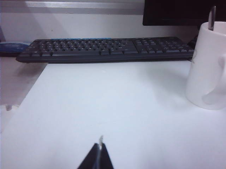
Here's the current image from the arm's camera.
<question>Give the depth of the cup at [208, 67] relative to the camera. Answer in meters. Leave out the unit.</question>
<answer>0.239</answer>
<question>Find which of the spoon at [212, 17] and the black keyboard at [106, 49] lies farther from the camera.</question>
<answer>black keyboard</answer>
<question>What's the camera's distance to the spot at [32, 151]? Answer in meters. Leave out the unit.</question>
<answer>0.194</answer>
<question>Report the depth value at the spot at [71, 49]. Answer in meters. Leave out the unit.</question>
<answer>0.415</answer>
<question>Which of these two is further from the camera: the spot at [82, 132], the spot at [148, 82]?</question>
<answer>spot at [148, 82]</answer>
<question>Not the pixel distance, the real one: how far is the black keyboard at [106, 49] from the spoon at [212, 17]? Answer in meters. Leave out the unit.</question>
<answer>0.243</answer>
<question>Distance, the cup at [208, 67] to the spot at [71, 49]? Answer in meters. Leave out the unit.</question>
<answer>0.316</answer>
